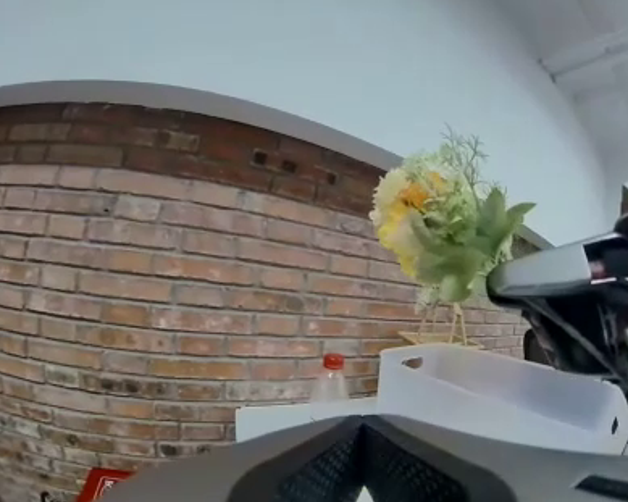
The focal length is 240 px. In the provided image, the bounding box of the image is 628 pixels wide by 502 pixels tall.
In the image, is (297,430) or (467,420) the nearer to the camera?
(297,430)

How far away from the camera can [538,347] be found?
674 mm

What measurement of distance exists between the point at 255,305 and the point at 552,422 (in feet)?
1.887

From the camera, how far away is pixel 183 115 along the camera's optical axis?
1.813 feet

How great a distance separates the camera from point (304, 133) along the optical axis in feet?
1.846

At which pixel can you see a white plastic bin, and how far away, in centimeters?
(514, 393), 30.6 centimeters

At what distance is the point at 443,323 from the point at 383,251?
0.360 meters

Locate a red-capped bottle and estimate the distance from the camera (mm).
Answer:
(330,372), 329 mm

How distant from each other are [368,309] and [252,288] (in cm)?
32.5

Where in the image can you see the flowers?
(441, 228)

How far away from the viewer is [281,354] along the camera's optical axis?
0.573 metres

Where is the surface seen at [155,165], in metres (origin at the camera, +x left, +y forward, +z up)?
(0.369, 0.529, 0.208)

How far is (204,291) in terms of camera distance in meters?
0.537

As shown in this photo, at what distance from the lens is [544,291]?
0.389 feet

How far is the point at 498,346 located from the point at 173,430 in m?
1.261

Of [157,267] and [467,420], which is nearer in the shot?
[467,420]

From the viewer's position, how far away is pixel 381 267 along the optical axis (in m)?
0.687

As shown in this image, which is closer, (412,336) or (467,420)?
(467,420)

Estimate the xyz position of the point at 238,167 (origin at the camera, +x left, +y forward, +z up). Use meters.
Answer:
(0.184, 0.587, 0.206)

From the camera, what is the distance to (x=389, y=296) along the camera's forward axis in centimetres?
68.7
